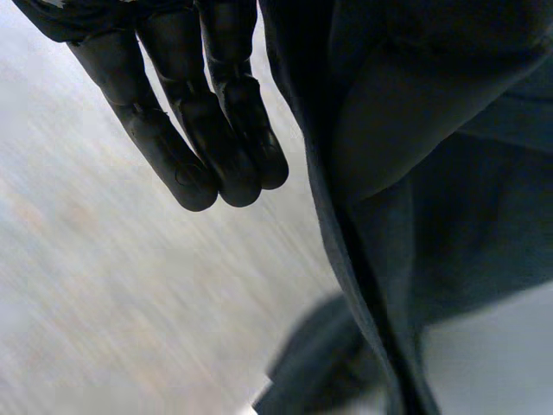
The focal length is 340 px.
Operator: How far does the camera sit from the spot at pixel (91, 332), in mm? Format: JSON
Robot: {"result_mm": 486}
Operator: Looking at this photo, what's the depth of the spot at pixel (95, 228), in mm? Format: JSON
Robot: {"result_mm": 497}
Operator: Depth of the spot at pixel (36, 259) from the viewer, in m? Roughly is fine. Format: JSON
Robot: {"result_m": 0.48}
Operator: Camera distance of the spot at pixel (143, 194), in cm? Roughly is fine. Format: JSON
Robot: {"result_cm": 52}
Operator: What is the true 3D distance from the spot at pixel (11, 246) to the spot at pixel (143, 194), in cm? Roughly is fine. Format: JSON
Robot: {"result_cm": 19}
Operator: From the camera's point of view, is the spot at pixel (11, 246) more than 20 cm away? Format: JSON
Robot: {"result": true}
